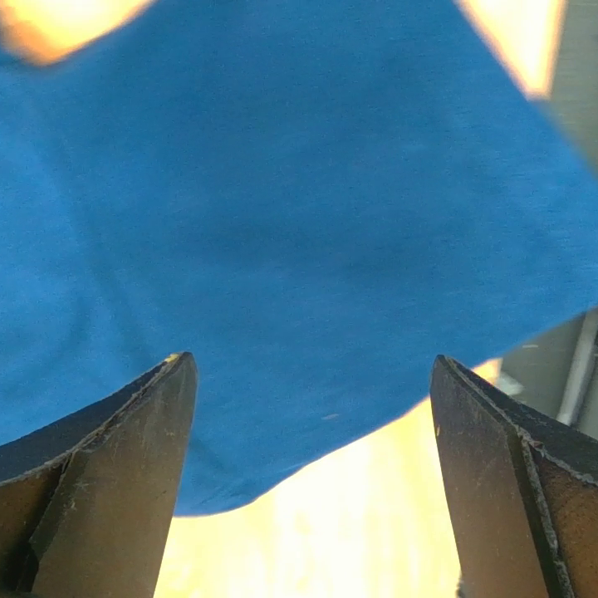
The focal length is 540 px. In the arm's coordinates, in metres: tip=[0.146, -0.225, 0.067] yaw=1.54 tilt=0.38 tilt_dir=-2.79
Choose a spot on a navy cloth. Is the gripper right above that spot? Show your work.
Navy cloth: at (272, 192)
Where the gripper would land: (339, 270)
Offset right in the image: about -0.024 m
Offset up in the image: about 0.030 m
Image right, in the arm's axes = (cos(yaw), sin(yaw)) = (cos(1.54), sin(1.54)) = (0.031, 1.000)
Image up, in the arm's axes = (-sin(yaw), cos(yaw)) = (-1.000, 0.031)
Move = offset right * image right + offset up * image up = -0.024 * (0.031, 1.000) + 0.030 * (-1.000, 0.031) = (-0.031, -0.023) m
Goal = tip + move = (0.146, -0.225) + (-0.031, -0.023) = (0.115, -0.248) m
Length of the move = sqrt((-0.031)^2 + (-0.023)^2) = 0.039 m
Lined up (within 0.02 m)? 0.039 >= 0.02, so no
